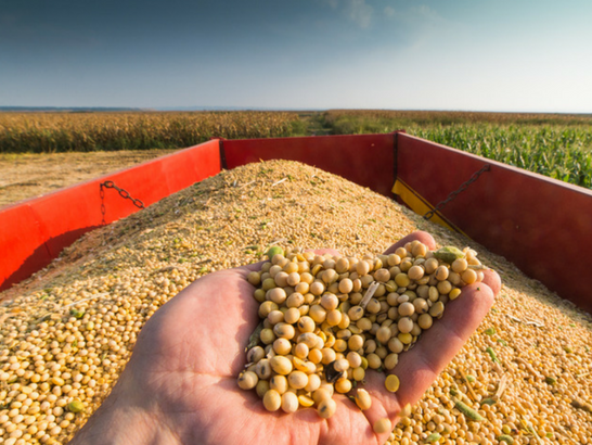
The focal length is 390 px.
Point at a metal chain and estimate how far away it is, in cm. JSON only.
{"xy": [458, 191], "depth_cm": 210.5}
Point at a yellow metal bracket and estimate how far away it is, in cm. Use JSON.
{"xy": [421, 204], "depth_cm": 270.6}
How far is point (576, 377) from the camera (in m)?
1.228
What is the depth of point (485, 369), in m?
1.227
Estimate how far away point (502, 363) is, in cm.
124.8
